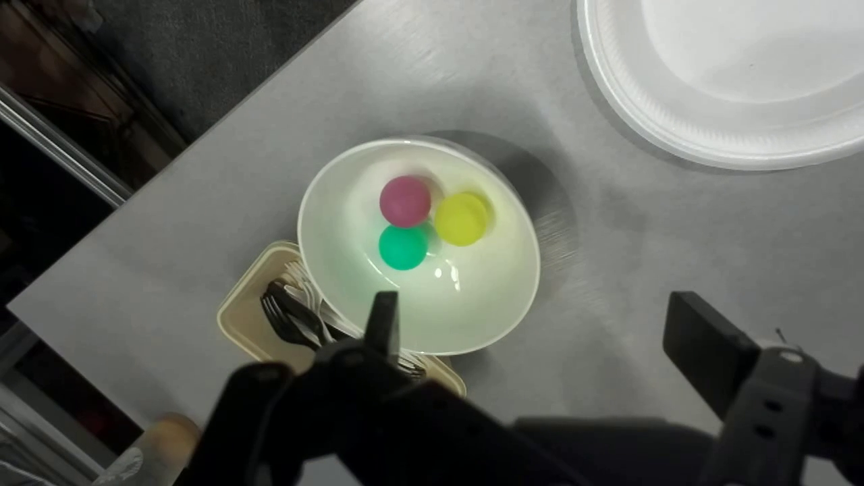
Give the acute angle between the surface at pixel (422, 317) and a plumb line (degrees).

25°.

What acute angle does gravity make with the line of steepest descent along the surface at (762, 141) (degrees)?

60°.

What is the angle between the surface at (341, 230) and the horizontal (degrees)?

66°.

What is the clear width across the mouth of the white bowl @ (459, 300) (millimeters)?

168 mm.

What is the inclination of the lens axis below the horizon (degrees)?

57°.

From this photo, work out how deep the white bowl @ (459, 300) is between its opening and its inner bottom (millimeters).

63 mm.

